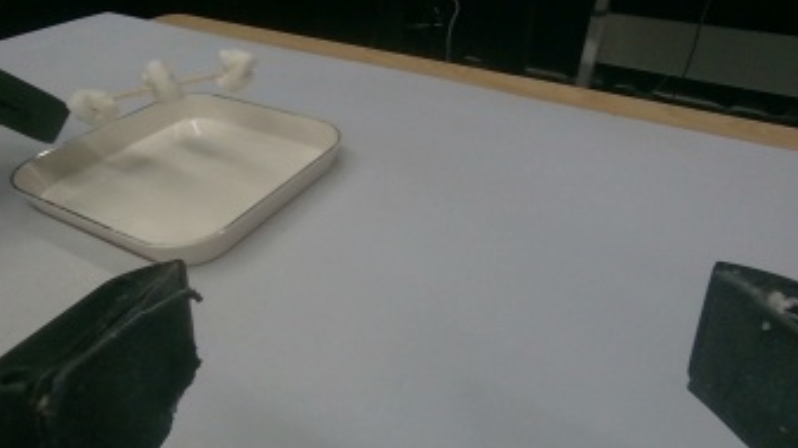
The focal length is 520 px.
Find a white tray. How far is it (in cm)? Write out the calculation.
Pixel: (168, 182)
Endpoints: (78, 227), (320, 120)
Apparent size = √((320 - 78)² + (227 - 120)²) = 265 px
Actual size ≈ 15.6 cm
Depth = focal length · actual size / apparent size = 520 · 15.6 / 265 = 30.6 cm
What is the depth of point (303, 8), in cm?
146.7
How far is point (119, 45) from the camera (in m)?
0.526
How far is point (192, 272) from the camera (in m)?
0.250
